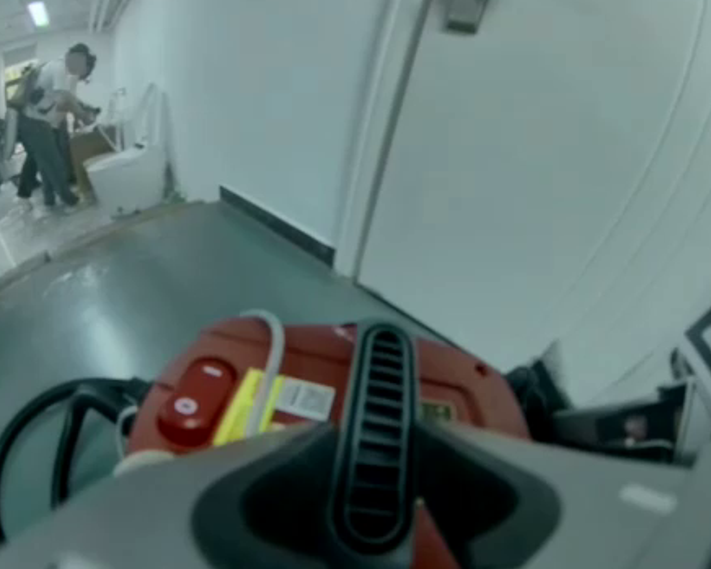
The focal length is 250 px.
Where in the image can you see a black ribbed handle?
(379, 421)

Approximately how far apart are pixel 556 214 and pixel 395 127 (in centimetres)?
44.7

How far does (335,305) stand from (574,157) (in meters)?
0.75

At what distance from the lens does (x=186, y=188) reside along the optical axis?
1.62 metres

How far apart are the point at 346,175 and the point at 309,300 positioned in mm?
424

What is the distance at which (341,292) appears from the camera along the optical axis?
0.86 metres

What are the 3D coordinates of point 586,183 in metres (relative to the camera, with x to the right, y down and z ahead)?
(0.477, -0.221, 0.379)

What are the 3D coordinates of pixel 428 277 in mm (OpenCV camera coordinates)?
(216, -21, 716)

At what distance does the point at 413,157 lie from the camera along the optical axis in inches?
23.36

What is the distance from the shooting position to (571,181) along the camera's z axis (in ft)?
1.30

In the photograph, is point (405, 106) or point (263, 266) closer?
point (405, 106)

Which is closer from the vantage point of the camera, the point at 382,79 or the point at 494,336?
the point at 382,79

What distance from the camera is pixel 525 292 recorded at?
0.55m

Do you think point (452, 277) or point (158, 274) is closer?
point (452, 277)

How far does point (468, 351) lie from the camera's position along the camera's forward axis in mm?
728

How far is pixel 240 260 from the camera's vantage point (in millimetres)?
912

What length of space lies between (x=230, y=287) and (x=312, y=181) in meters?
0.47

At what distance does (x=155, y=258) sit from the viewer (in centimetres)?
82.9
